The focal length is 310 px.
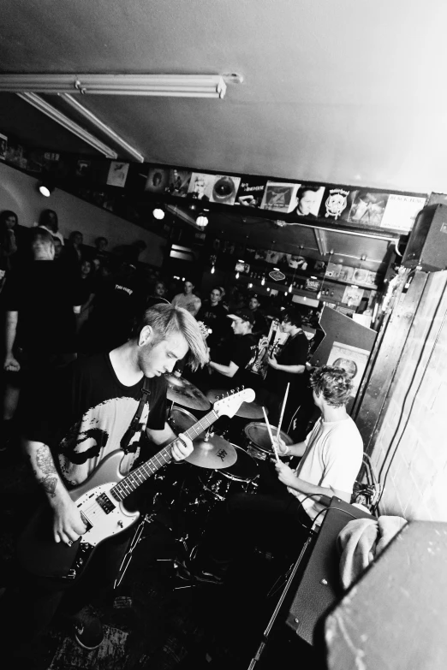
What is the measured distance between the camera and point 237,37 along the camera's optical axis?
2.19 metres

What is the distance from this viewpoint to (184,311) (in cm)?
190

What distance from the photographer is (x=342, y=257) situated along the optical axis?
23.7 ft

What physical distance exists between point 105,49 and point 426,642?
4.02 metres

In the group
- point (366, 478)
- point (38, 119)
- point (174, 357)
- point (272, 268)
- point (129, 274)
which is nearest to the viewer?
point (174, 357)

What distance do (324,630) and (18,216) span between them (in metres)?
8.98

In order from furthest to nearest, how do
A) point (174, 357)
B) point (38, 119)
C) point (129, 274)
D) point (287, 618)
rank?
point (129, 274) → point (38, 119) → point (174, 357) → point (287, 618)

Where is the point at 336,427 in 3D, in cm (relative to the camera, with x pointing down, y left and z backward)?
(70, -85, -234)

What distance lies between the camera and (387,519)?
3.65ft

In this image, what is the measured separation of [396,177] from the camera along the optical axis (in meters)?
3.25

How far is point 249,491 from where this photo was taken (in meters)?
2.82

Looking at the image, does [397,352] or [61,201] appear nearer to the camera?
[397,352]

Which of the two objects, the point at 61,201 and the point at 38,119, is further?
the point at 61,201

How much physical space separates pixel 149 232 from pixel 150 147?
671 centimetres

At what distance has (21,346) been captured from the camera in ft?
10.4

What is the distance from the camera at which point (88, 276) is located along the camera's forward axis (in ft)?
24.3

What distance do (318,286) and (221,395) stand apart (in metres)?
6.16

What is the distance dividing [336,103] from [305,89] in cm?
28

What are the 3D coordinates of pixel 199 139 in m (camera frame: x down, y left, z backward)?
(-2.44, 0.29, -3.86)

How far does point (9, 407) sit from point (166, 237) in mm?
9343

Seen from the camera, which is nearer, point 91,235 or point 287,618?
point 287,618

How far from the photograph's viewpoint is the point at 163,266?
10922 mm

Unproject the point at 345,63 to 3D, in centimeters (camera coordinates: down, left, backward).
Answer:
(-184, -83, -210)
